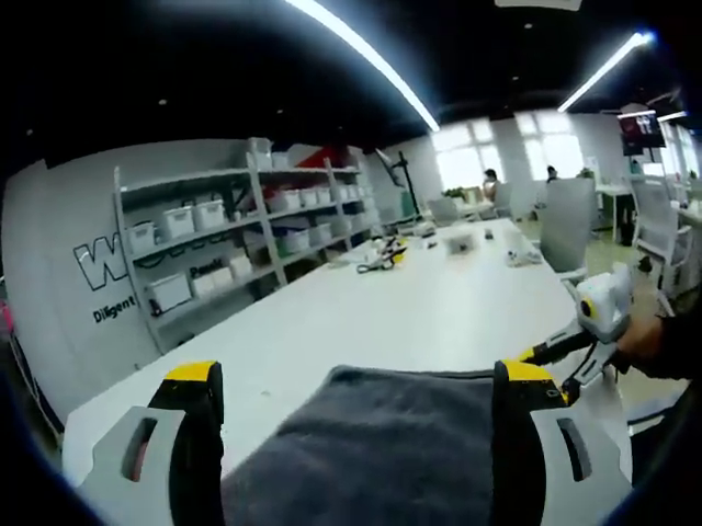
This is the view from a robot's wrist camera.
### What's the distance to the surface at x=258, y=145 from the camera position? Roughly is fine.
2.39 metres.

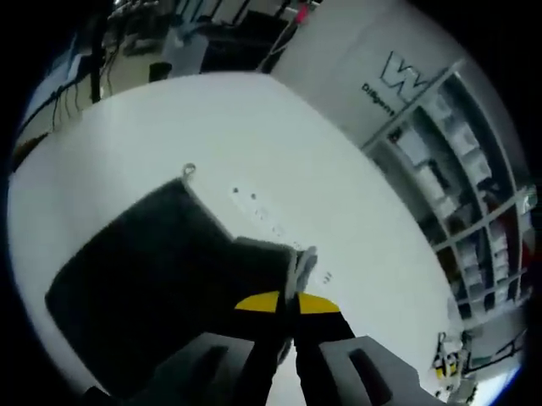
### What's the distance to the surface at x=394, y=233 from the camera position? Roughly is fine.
0.51 metres.

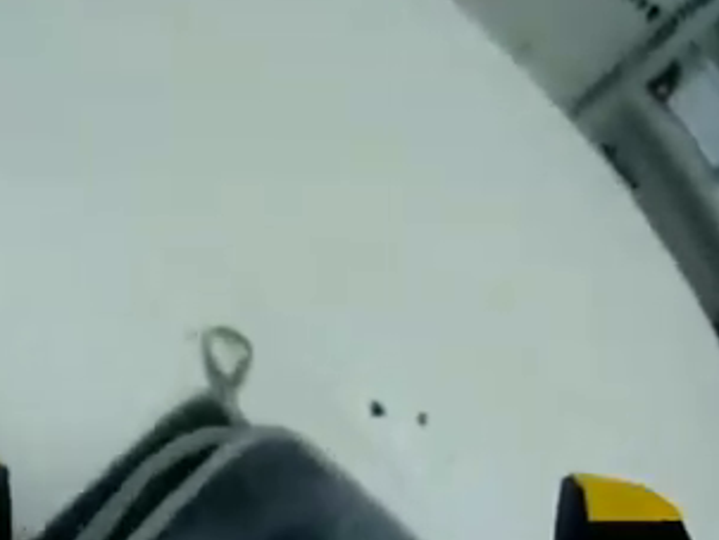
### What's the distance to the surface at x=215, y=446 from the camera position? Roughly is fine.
0.19 metres.

